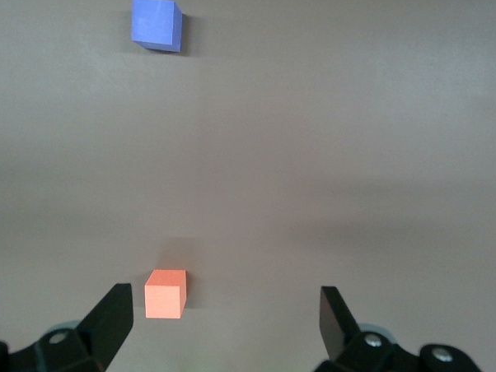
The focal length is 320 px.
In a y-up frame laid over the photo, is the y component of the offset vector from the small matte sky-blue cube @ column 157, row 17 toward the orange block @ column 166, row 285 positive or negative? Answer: negative
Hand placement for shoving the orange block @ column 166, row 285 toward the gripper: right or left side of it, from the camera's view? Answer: left
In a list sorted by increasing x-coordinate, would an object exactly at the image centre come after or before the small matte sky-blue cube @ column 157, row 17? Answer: after
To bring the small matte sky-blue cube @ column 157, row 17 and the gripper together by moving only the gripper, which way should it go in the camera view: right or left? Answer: left
